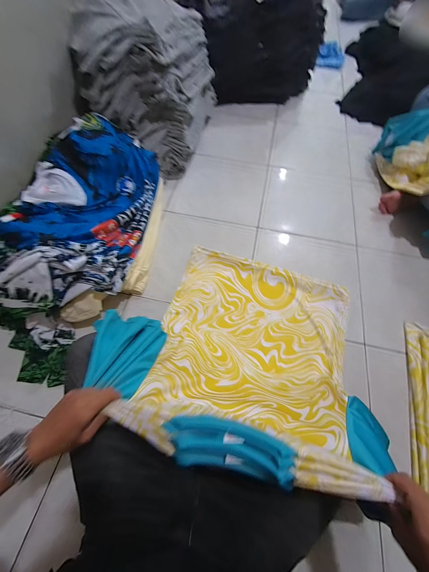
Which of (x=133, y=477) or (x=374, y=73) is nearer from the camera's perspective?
(x=133, y=477)

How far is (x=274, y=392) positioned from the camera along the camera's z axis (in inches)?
22.45

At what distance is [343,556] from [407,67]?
2.316 m

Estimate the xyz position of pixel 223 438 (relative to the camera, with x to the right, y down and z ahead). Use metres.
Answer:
(0.014, 0.233, 0.336)

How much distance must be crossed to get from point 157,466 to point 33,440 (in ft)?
0.778

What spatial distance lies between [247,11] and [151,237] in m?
1.011

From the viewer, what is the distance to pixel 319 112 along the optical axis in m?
1.255

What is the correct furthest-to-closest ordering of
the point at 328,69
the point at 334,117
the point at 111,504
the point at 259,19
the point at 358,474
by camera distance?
the point at 328,69 → the point at 334,117 → the point at 259,19 → the point at 111,504 → the point at 358,474

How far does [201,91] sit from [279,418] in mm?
1203

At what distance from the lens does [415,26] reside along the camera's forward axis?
1452 mm

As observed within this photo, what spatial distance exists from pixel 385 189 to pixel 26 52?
130.1 cm

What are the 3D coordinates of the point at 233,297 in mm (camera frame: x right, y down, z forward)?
(67, 41, 764)

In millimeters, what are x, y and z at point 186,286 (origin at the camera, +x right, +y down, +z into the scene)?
(-95, 3, 763)

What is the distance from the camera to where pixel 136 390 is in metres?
0.448

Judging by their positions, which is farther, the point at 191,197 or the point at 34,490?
the point at 191,197

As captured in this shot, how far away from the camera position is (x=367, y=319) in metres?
0.764

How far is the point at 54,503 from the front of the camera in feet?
1.689

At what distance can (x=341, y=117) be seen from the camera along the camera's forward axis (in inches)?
48.58

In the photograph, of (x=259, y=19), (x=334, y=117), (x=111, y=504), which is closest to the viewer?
(x=111, y=504)

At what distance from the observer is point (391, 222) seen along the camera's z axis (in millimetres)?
926

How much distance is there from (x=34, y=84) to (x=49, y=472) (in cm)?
99.0

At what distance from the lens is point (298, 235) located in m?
0.892

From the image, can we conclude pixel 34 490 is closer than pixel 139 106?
Yes
